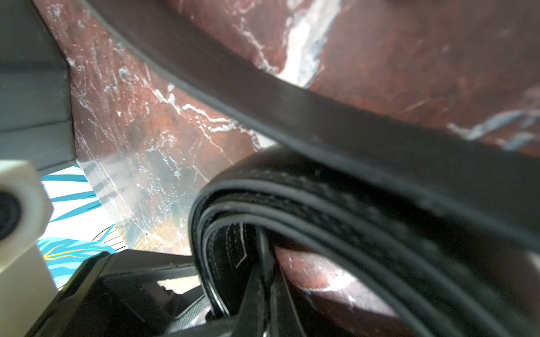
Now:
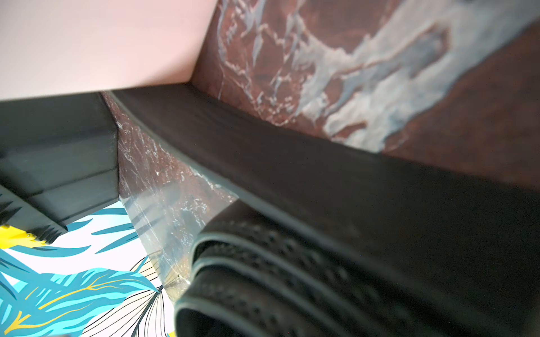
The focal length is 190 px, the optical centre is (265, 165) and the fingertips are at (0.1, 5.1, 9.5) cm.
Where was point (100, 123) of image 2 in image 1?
[46, 56]
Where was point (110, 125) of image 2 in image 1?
[59, 61]
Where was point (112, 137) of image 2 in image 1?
[62, 76]
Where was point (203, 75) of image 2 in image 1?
out of view
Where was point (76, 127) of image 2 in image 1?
[13, 56]
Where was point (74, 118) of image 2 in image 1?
[9, 45]
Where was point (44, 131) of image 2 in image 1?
out of view
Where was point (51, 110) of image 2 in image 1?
out of view
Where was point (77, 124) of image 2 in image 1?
[14, 53]
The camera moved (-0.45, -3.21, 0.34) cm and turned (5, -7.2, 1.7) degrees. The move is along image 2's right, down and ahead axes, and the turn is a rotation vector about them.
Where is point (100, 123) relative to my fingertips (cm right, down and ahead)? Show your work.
Same point in image 1: (46, 56)
Lens distortion: small, but non-square pixels can throw off triangulation
Depth ~ 22.2 cm
Right of the camera ~ -19.3 cm
Down from the camera ~ -4.6 cm
From the fingertips = (right, down, depth) - fingertips = (-19.3, -4.6, 22.2) - (0.1, 5.1, 9.5) = (-19.4, -9.7, 12.7) cm
If I closed now, would that point be between the fingertips? no
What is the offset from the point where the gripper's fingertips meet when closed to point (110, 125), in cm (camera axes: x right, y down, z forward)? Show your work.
Same point in image 1: (59, 61)
Lens distortion: small, but non-square pixels can throw off triangulation
Depth ~ 22.8 cm
Right of the camera ~ -18.7 cm
Down from the camera ~ -4.5 cm
From the fingertips = (right, down, depth) - fingertips = (-18.7, -4.5, 22.8) - (0.1, 5.1, 9.5) = (-18.8, -9.6, 13.3) cm
If I closed now, would that point be between the fingertips? no
